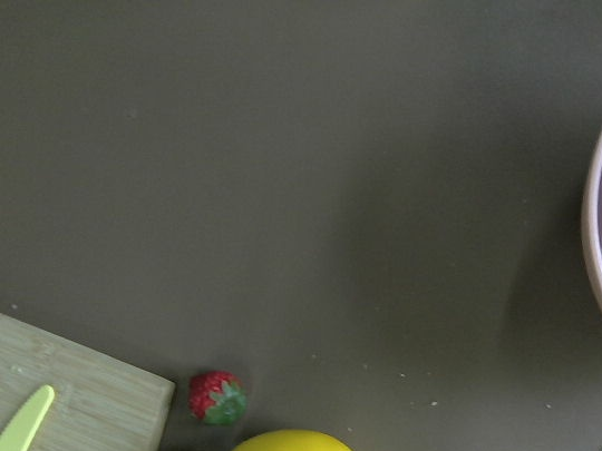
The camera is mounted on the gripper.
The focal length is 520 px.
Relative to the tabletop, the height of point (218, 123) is 0 inches.
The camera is 12 inches above the tabletop.
